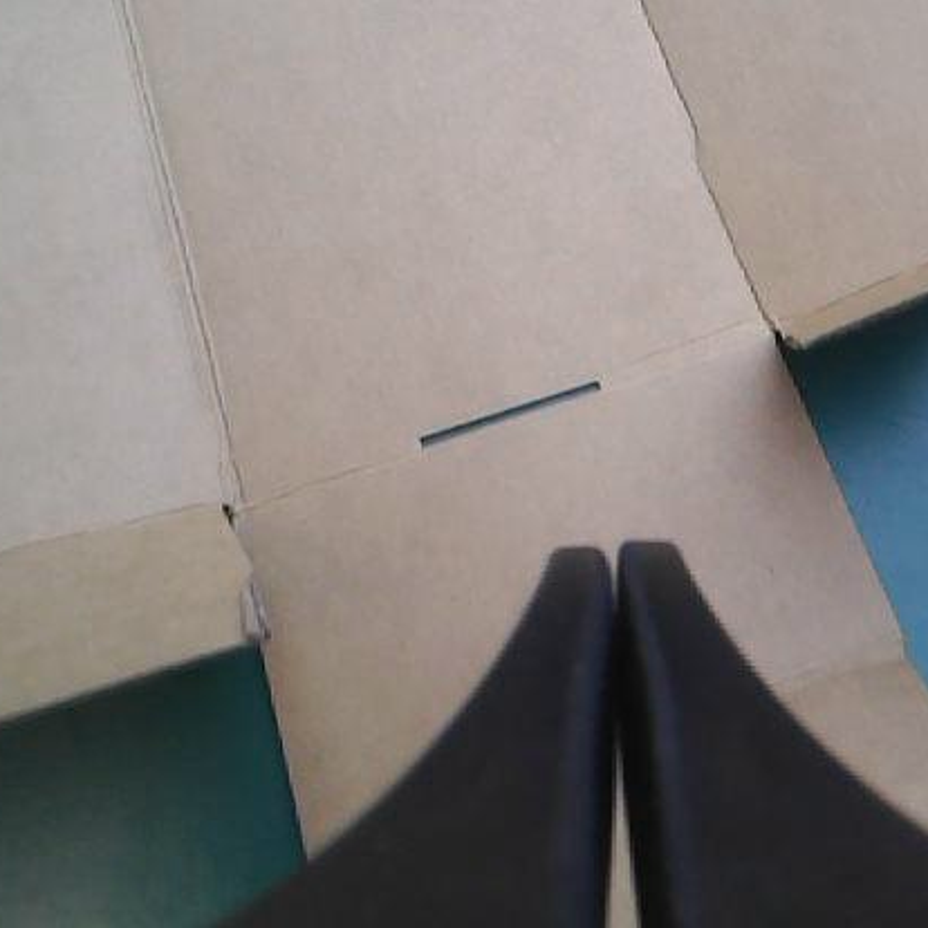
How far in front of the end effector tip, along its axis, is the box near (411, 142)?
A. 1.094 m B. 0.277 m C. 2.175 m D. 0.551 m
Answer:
B. 0.277 m
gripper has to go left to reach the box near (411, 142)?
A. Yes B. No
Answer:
A. Yes
